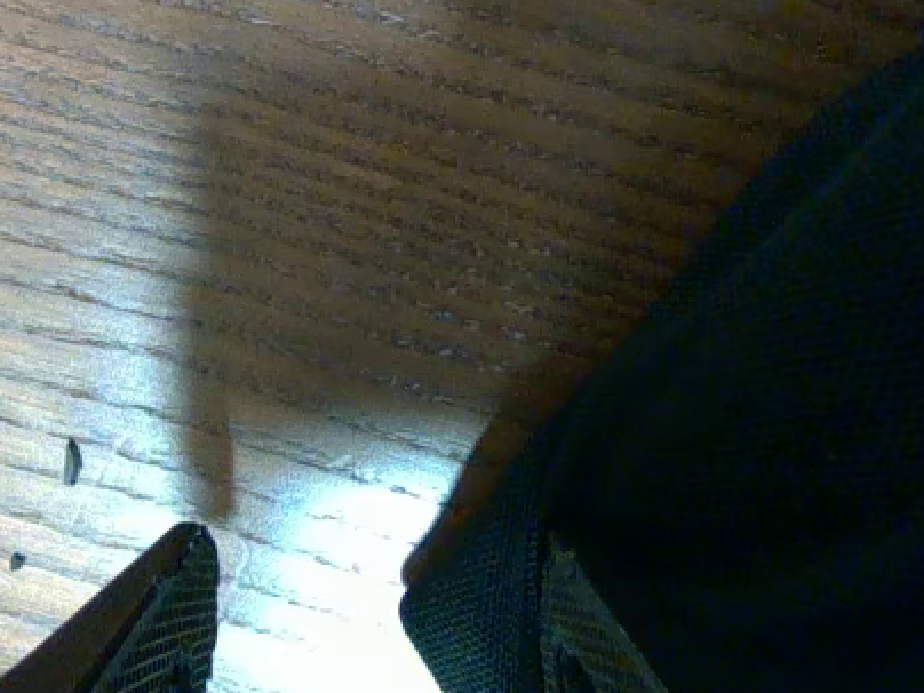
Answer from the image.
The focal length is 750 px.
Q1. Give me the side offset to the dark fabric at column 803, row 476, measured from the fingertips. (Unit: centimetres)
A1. Right 5.7 cm.

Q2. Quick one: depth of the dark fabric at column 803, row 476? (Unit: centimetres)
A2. ~9.3 cm.

